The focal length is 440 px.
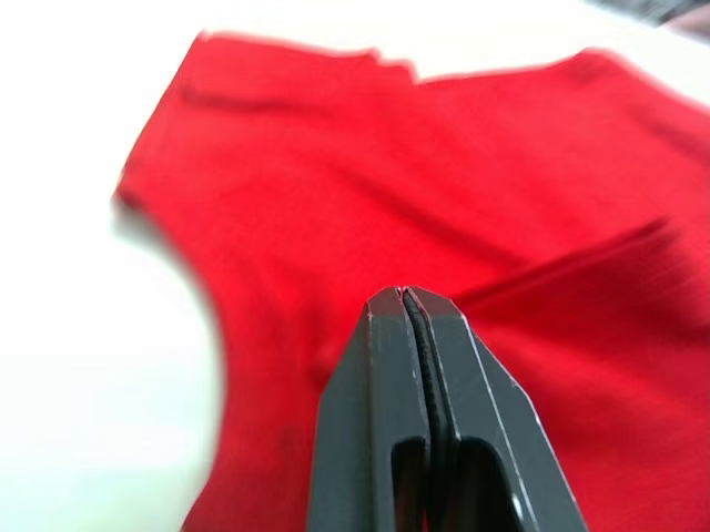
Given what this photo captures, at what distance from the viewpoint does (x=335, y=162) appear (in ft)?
0.580

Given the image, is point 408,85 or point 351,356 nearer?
point 351,356

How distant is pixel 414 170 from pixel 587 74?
0.672 feet

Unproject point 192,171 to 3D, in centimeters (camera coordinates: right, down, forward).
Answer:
(-6.1, -3.5, 16.2)

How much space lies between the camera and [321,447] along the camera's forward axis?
56 millimetres

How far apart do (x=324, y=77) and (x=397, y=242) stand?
12.1 centimetres

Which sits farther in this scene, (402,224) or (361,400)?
(402,224)

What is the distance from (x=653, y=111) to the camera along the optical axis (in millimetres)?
280

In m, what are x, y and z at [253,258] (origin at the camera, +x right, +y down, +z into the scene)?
(-0.031, -0.002, 0.134)

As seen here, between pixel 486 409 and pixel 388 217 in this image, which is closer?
pixel 486 409

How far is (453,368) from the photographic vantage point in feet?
0.211

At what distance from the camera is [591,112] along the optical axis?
10.48 inches

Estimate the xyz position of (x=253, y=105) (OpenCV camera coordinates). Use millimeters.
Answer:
(-47, -74, 202)

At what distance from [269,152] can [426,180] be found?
0.213 feet

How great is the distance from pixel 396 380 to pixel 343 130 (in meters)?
0.156

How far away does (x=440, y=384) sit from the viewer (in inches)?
2.47

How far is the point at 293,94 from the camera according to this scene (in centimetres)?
20.9

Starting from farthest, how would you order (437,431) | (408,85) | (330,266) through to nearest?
(408,85)
(330,266)
(437,431)

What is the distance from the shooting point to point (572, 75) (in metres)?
0.299

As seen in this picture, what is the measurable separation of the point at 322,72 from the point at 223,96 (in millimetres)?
56

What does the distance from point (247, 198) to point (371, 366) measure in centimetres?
10.7

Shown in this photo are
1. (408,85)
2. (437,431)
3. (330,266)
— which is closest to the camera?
(437,431)

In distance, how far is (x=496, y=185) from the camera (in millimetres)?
185
